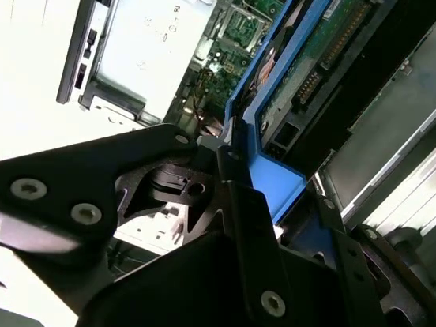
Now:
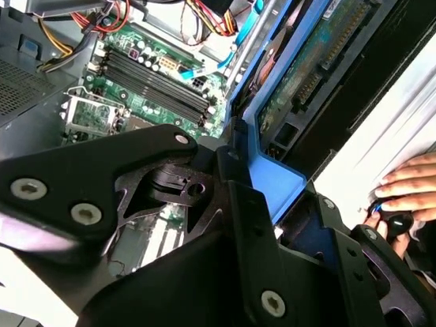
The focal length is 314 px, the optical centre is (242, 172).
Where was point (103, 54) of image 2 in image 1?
out of view
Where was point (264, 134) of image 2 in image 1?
moved
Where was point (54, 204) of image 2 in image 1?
on the gripper
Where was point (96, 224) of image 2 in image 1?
on the gripper
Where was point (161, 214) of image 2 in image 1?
hidden
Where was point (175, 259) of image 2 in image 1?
on the gripper
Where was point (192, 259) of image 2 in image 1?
on the gripper
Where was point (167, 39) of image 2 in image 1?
out of view
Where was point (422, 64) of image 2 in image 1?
out of view
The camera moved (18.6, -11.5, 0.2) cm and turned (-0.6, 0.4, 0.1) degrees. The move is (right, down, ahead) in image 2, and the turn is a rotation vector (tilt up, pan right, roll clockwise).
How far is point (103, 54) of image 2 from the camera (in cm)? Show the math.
Same point in image 1: out of view, so can't triangulate
Estimated depth ≈ 34.7 cm
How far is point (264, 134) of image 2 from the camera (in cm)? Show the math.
Same point in image 1: it moved, so can't triangulate
Estimated depth ≈ 14.0 cm
